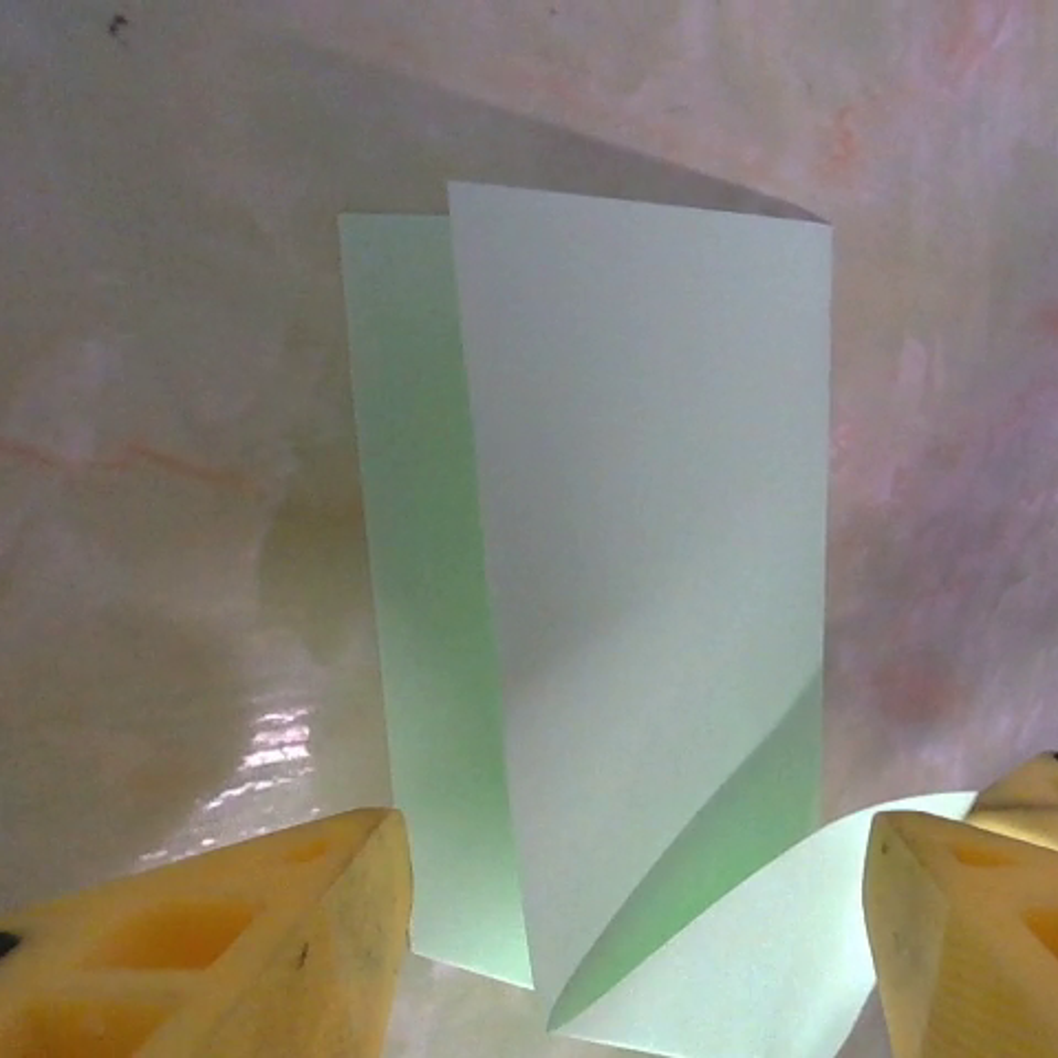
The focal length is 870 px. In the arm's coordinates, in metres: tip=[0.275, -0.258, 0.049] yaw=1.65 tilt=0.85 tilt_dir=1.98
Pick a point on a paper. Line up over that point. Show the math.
Paper: at (589, 375)
Going straight down, the gripper lands at: (452, 699)
Gap right in the picture ≈ 0.022 m
Gap up in the picture ≈ 0.042 m
Picture right, in the arm's axes = (cos(yaw), sin(yaw)) = (cos(1.65), sin(1.65)) = (-0.079, 0.997)
Picture up, in the arm's axes = (-sin(yaw), cos(yaw)) = (-0.997, -0.079)
Move = gap right × picture right + gap up × picture up = 0.022 × (-0.079, 0.997) + 0.042 × (-0.997, -0.079) = (-0.044, 0.019) m
Target = tip + move = (0.275, -0.258) + (-0.044, 0.019) = (0.231, -0.239) m
Length of the move = √((-0.044)² + 0.019²) = 0.048 m
Already lined up (within 0.02 m)? 0.048 ≥ 0.02, so no
